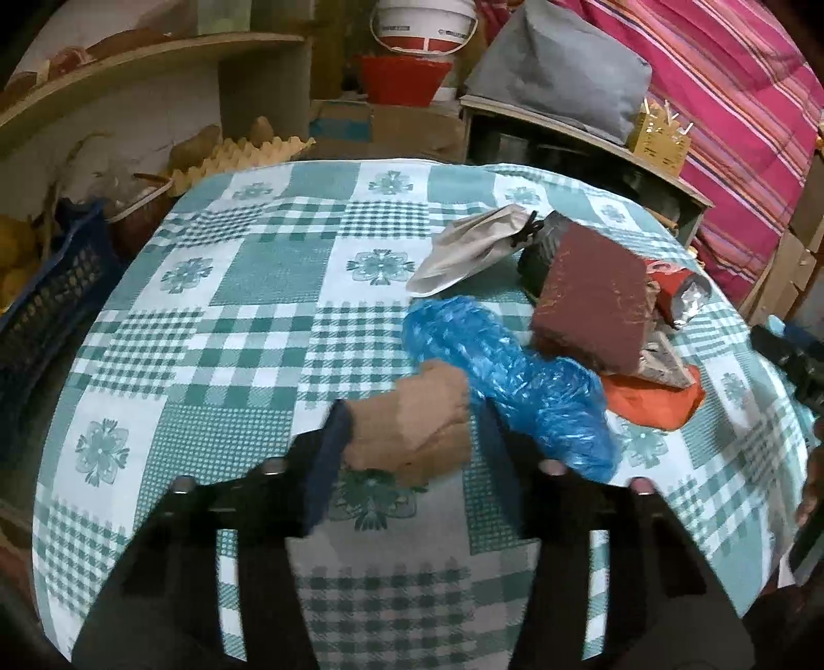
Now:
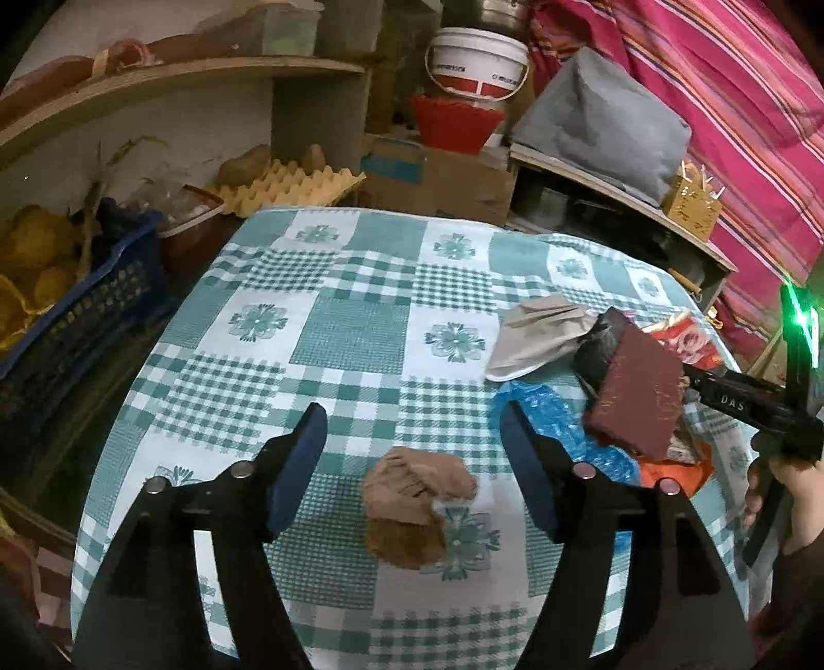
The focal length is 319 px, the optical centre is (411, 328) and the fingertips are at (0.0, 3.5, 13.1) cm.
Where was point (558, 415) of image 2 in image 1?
[483, 328]
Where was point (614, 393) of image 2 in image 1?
[558, 291]
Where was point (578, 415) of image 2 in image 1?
[520, 332]
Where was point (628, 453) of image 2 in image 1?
[583, 365]
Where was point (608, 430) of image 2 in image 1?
[555, 335]
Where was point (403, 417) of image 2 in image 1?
[315, 343]
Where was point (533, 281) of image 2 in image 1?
[475, 207]
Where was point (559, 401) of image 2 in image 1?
[481, 312]
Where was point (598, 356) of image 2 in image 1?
[540, 261]
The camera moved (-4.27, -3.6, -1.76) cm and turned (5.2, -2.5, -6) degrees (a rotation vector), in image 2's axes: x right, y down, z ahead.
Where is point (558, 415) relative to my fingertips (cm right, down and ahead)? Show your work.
Match in image 1: (483, 328)
Lens distortion: too large to triangulate
Estimated depth ≈ 17.0 cm
Right of the camera ≈ 8.7 cm
Down from the camera ≈ 5.2 cm
Offset = (right, down, depth) - fingertips = (8.7, 5.2, 17.0) - (0.0, 3.5, 13.1) = (8.7, 1.7, 3.9) cm
Between the fingers? no
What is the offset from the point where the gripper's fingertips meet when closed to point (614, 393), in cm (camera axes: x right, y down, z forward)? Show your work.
Match in image 1: (558, 291)
Lens distortion: too large to triangulate
Estimated depth ≈ 16.3 cm
Right of the camera ≈ 12.4 cm
Down from the camera ≈ 4.0 cm
Offset = (right, down, depth) - fingertips = (12.4, 4.0, 16.3) - (0.0, 3.5, 13.1) = (12.4, 0.5, 3.2) cm
Between the fingers? no
